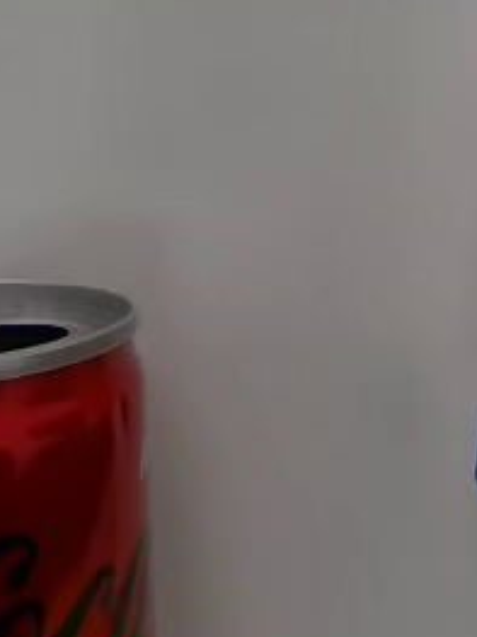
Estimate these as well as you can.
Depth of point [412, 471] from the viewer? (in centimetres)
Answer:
Its depth is about 16.5 centimetres.
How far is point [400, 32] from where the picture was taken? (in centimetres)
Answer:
Around 15.1 centimetres.
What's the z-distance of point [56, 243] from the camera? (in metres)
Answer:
Around 0.147 metres.
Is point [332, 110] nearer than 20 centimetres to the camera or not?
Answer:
Yes
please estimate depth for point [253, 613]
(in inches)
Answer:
It's 6.5 inches away.
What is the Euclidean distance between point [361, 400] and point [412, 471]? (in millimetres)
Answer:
Around 15 millimetres.
